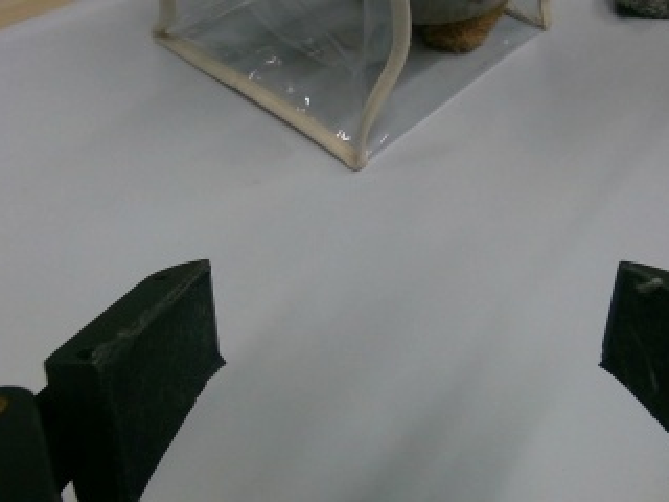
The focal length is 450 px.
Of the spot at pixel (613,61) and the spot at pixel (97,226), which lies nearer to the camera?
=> Looks like the spot at pixel (97,226).
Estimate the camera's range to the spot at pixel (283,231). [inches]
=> About 10.0 in from the camera.
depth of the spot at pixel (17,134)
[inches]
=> That's 11.5 in.
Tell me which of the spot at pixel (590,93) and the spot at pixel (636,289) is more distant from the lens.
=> That would be the spot at pixel (590,93).
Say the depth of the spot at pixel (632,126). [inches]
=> Its depth is about 12.2 in.
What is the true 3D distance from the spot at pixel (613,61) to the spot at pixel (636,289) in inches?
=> About 14.3 in apart.
